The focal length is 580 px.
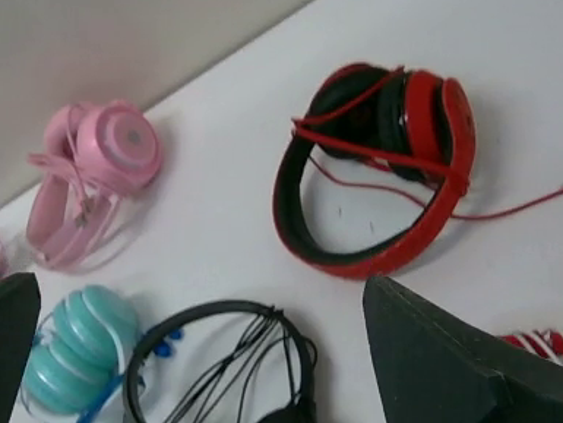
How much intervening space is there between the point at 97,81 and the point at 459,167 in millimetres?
474

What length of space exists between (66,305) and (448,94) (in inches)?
15.41

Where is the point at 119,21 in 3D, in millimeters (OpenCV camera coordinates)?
(-188, -221, 649)

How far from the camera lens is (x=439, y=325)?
10.9 cm

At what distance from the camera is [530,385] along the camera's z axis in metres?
0.082

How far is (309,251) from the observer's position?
47.9 cm

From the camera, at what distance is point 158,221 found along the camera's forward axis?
647 mm

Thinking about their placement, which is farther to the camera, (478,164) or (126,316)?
(126,316)

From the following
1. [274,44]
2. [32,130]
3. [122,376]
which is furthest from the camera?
[32,130]

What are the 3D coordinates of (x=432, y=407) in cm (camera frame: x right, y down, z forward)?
(2.7, 3.5, 10.6)

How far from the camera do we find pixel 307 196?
0.553 meters

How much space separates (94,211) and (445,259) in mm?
369

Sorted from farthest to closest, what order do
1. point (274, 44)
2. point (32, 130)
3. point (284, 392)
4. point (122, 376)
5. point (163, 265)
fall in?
point (32, 130) → point (274, 44) → point (163, 265) → point (122, 376) → point (284, 392)

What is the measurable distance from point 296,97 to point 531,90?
235 mm

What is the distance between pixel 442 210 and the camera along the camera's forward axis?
43.7 centimetres

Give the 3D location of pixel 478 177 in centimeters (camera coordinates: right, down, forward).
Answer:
(15.6, -2.7, 47.6)

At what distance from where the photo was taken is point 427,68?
1.826 feet

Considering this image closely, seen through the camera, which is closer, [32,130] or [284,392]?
[284,392]

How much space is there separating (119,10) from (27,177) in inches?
12.37

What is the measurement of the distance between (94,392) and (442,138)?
38.2 centimetres

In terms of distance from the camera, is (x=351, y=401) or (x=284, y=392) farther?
(x=284, y=392)

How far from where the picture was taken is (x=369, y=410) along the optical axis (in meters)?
0.431

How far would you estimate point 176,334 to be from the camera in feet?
1.803
